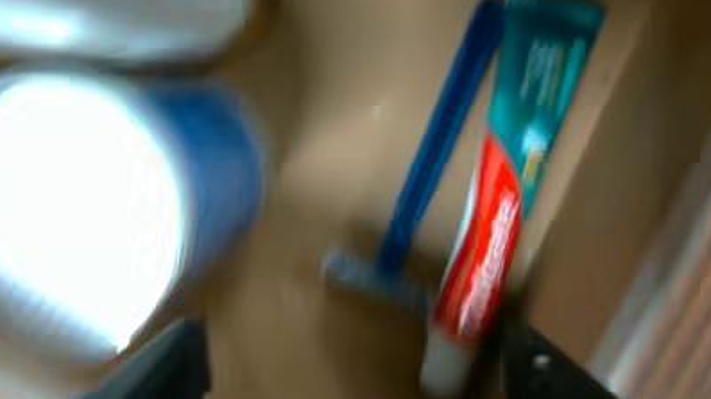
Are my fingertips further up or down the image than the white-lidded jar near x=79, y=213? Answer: Down.
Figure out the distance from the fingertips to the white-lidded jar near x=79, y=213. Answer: 0.10 m.
